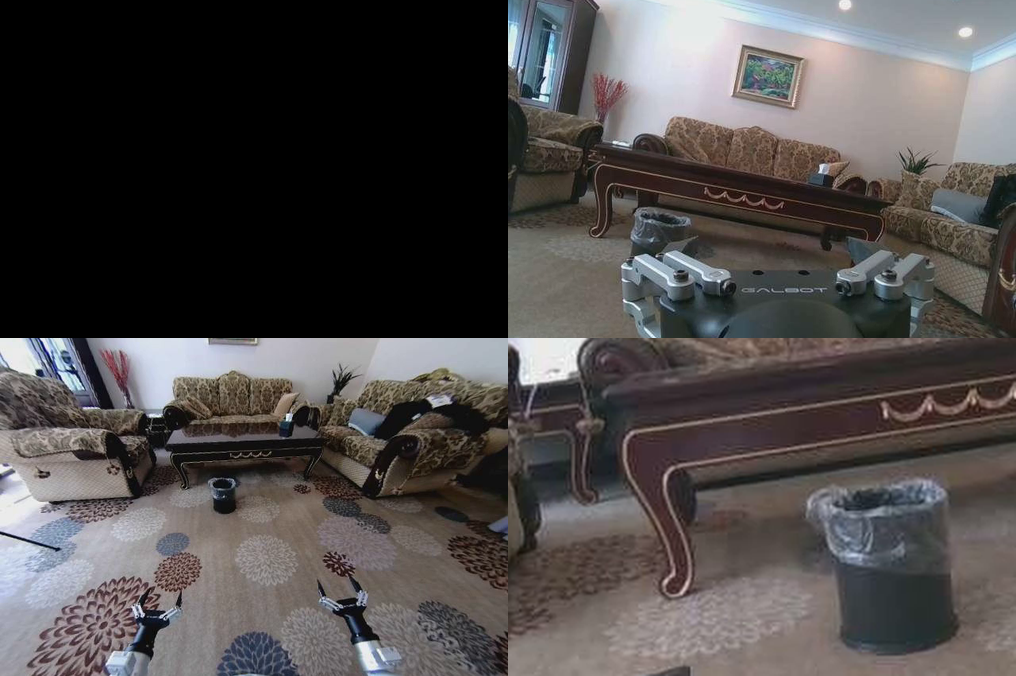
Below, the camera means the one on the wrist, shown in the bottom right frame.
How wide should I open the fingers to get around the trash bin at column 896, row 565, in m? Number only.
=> 0.203
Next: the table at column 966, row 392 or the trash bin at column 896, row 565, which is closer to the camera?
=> trash bin
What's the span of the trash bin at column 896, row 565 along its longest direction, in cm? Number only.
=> 32.7
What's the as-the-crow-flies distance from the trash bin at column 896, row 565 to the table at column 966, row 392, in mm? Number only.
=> 663
